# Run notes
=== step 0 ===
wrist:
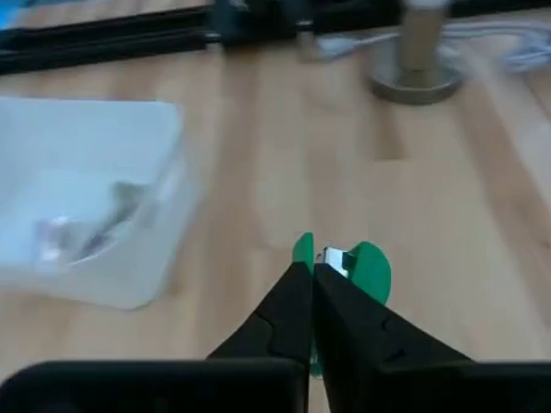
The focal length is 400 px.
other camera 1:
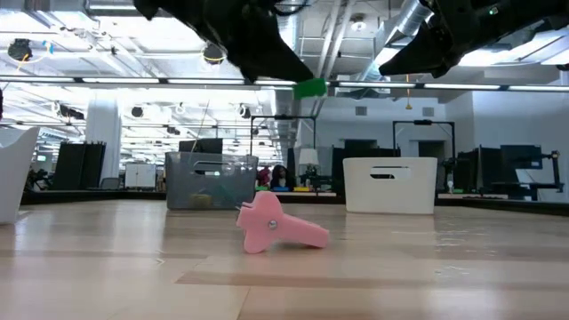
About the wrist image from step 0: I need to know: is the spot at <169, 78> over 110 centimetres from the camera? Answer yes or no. No
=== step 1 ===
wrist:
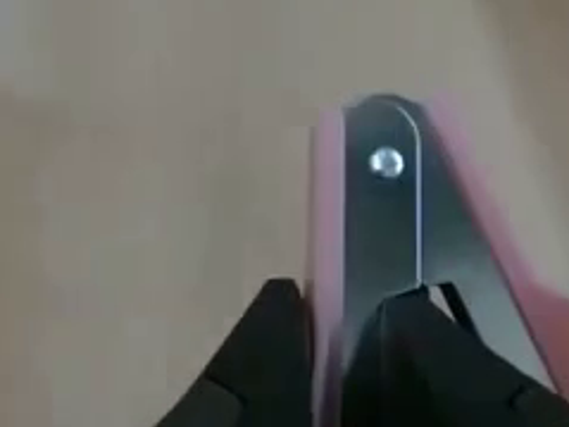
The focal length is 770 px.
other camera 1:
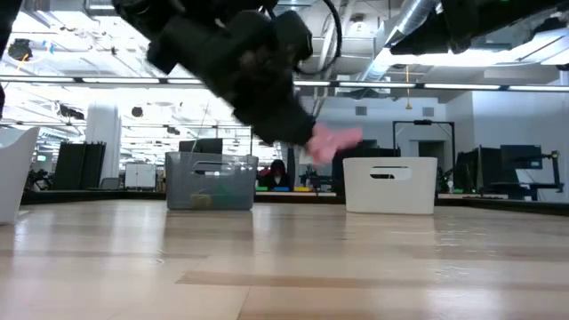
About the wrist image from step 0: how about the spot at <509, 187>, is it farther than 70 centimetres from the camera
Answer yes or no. No
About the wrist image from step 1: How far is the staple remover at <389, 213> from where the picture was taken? 10.5 centimetres
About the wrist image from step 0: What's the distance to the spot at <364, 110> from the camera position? 38.6 centimetres
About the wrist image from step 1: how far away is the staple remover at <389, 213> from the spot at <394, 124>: 1.5 centimetres
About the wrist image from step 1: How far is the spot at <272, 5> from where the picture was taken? 22.2 centimetres
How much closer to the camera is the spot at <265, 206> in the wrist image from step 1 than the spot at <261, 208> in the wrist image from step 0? 13.7 centimetres
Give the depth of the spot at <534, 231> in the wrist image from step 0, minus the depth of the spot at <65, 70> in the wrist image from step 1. 8.0 centimetres
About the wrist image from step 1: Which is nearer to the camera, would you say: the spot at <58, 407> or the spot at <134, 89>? The spot at <58, 407>
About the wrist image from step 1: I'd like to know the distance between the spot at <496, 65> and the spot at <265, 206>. 8.4 centimetres
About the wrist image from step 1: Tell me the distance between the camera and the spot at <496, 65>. 22.2 centimetres
